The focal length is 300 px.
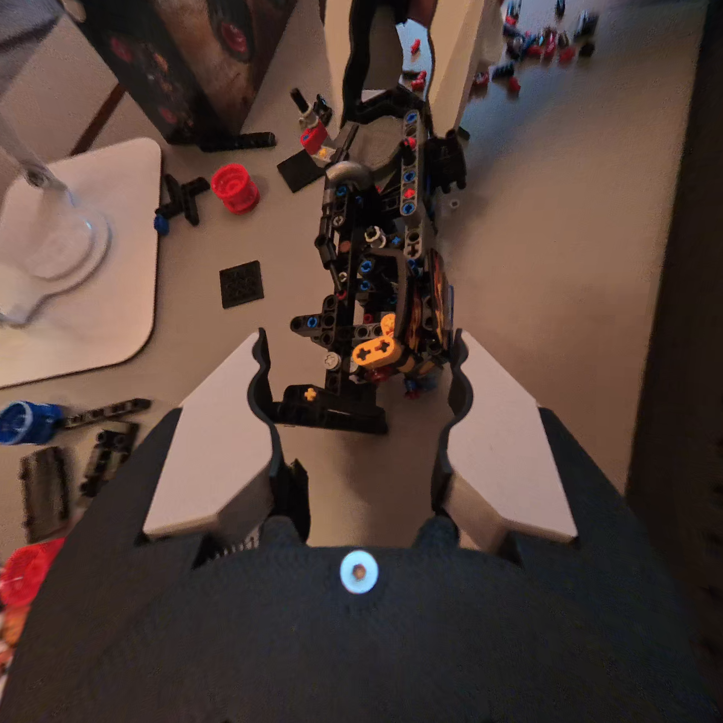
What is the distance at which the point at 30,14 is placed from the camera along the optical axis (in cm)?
185.7

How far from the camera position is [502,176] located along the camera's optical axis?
0.727ft

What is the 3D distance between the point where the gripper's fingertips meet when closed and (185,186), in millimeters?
229

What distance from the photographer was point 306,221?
0.239m

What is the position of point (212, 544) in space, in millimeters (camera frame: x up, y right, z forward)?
(-36, -30, 60)

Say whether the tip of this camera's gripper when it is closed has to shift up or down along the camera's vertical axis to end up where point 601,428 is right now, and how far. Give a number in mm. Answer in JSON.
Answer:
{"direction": "down", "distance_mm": 53}

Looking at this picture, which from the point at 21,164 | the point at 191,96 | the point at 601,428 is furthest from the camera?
the point at 21,164

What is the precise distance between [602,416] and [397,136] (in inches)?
7.41

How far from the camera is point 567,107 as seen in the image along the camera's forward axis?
0.747 ft

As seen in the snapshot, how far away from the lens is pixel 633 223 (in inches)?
7.75

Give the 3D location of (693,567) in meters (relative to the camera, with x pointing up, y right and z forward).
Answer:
(-0.090, 0.145, 0.133)

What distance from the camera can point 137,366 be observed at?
227 millimetres

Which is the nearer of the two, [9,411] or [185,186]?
[9,411]

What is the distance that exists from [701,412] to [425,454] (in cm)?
13.5

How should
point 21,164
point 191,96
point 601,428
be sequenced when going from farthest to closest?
point 21,164, point 191,96, point 601,428

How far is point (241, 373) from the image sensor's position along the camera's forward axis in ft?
0.332

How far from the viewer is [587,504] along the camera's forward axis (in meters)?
0.063

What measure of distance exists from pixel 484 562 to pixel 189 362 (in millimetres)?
228

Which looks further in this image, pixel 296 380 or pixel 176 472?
pixel 296 380

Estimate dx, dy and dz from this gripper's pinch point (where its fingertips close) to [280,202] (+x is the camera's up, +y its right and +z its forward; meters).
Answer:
(0.114, -0.066, 0.096)

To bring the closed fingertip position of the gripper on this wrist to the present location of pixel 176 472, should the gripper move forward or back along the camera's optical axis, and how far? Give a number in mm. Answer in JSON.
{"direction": "back", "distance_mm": 82}

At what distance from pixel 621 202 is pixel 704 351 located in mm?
111

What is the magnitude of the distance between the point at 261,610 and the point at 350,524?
0.473 ft

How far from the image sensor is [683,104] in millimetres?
213

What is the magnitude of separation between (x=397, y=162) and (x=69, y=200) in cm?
31.2

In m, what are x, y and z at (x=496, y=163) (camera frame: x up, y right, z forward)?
(0.147, 0.100, 0.225)

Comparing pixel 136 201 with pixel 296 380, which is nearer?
pixel 296 380
